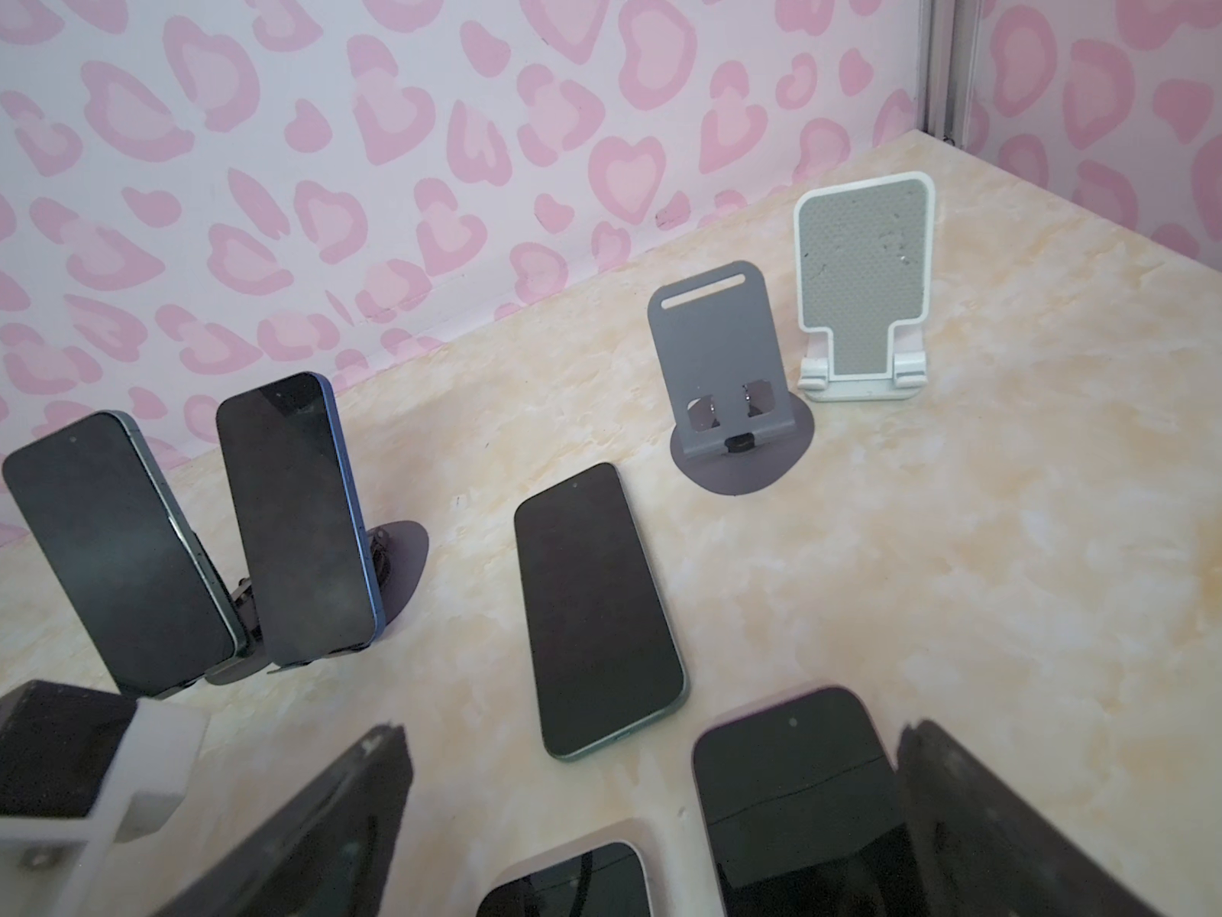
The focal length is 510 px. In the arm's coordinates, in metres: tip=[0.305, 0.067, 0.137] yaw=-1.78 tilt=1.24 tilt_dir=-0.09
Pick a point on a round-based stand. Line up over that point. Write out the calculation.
Round-based stand: pixel (403, 547)
Going straight down, the gripper lands at: (760, 858)
Error right in the image ~ -0.213 m
Error up in the image ~ 0.171 m
Image right, in the arm's axes = (cos(yaw), sin(yaw)) = (cos(-1.78), sin(-1.78)) = (-0.208, -0.978)
Image up, in the arm's axes = (-sin(yaw), cos(yaw)) = (0.978, -0.208)
Move = error right * image right + error up * image up = -0.213 * (-0.208, -0.978) + 0.171 * (0.978, -0.208) = (0.212, 0.173) m
Target = tip + move = (0.305, 0.067) + (0.212, 0.173) = (0.517, 0.240) m
Distance to move = sqrt(0.212**2 + 0.173**2) = 0.274 m
Lined up before moving (within 0.02 m)? 0.274 >= 0.02, so no
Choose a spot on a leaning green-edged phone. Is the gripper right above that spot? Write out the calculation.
Leaning green-edged phone: pixel (119, 556)
Going straight down, the gripper lands at: (760, 858)
Error right in the image ~ -0.318 m
Error up in the image ~ 0.133 m
Image right, in the arm's axes = (cos(yaw), sin(yaw)) = (cos(-1.78), sin(-1.78)) = (-0.208, -0.978)
Image up, in the arm's axes = (-sin(yaw), cos(yaw)) = (0.978, -0.208)
Move = error right * image right + error up * image up = -0.318 * (-0.208, -0.978) + 0.133 * (0.978, -0.208) = (0.196, 0.283) m
Target = tip + move = (0.305, 0.067) + (0.196, 0.283) = (0.501, 0.350) m
Distance to move = sqrt(0.196**2 + 0.283**2) = 0.344 m
Lined up (within 0.02 m)? 0.344 >= 0.02, so no
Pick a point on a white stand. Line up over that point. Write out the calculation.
White stand: pixel (864, 285)
Going straight down, the gripper lands at: (760, 858)
Error right in the image ~ 0.099 m
Error up in the image ~ 0.221 m
Image right, in the arm's axes = (cos(yaw), sin(yaw)) = (cos(-1.78), sin(-1.78)) = (-0.208, -0.978)
Image up, in the arm's axes = (-sin(yaw), cos(yaw)) = (0.978, -0.208)
Move = error right * image right + error up * image up = 0.099 * (-0.208, -0.978) + 0.221 * (0.978, -0.208) = (0.196, -0.143) m
Target = tip + move = (0.305, 0.067) + (0.196, -0.143) = (0.501, -0.076) m
Distance to move = sqrt(0.196**2 + (-0.143)**2) = 0.243 m
Lined up before moving (within 0.02 m)? 0.243 >= 0.02, so no
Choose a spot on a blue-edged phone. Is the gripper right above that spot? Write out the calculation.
Blue-edged phone: pixel (292, 516)
Going straight down, the gripper lands at: (760, 858)
Error right in the image ~ -0.226 m
Error up in the image ~ 0.149 m
Image right, in the arm's axes = (cos(yaw), sin(yaw)) = (cos(-1.78), sin(-1.78)) = (-0.208, -0.978)
Image up, in the arm's axes = (-sin(yaw), cos(yaw)) = (0.978, -0.208)
Move = error right * image right + error up * image up = -0.226 * (-0.208, -0.978) + 0.149 * (0.978, -0.208) = (0.193, 0.190) m
Target = tip + move = (0.305, 0.067) + (0.193, 0.190) = (0.498, 0.257) m
Distance to move = sqrt(0.193**2 + 0.190**2) = 0.271 m
Lined up (within 0.02 m)? 0.271 >= 0.02, so no
